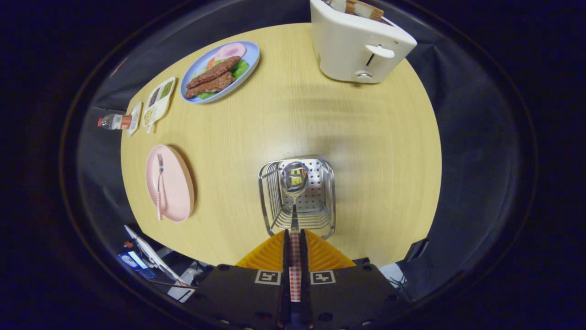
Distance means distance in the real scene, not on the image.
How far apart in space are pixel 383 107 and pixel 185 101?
43.4 centimetres

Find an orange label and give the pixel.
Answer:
(126, 122)

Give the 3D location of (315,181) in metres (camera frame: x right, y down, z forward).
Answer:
(0.029, 0.024, 0.231)

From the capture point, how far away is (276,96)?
0.23m

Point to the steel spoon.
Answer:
[294, 184]

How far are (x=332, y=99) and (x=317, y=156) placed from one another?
0.12 meters

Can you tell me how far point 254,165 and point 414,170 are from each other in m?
0.30

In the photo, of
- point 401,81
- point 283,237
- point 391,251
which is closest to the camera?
point 283,237

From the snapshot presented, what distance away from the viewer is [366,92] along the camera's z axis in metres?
0.21

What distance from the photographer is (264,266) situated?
0.07 metres

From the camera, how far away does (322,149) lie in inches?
9.17

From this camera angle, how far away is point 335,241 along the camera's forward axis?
0.811 feet

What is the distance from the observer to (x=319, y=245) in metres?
0.10

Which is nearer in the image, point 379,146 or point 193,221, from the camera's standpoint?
point 379,146

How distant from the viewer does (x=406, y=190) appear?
225mm

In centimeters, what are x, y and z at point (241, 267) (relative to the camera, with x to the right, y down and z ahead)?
(-3.3, 6.8, 6.3)

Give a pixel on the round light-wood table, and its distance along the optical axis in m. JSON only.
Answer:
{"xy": [357, 151], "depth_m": 0.228}

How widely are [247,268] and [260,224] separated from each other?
0.21m

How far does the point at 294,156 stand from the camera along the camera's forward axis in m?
0.24

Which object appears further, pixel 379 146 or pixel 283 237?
pixel 379 146

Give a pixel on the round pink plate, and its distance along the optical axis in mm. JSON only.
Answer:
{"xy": [176, 193], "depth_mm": 261}
